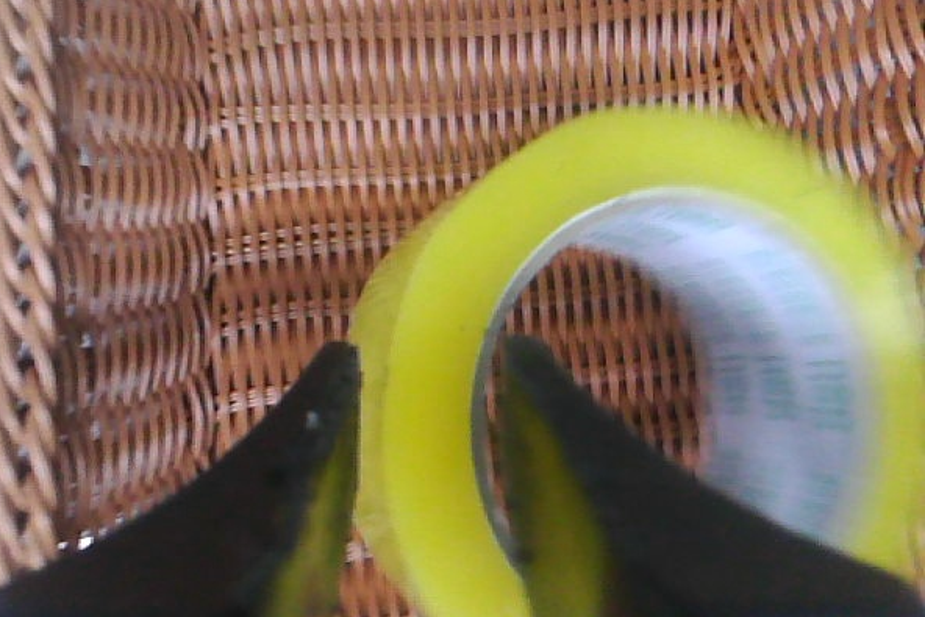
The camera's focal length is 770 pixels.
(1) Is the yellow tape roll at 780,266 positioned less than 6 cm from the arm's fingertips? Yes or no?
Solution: no
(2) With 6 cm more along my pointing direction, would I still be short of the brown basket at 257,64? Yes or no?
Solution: yes
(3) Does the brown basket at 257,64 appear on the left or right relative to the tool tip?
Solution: left
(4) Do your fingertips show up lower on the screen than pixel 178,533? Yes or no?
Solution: no
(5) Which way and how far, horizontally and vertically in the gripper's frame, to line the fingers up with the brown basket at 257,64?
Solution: left 5.0 cm / up 3.1 cm
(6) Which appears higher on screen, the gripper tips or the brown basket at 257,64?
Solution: the brown basket at 257,64
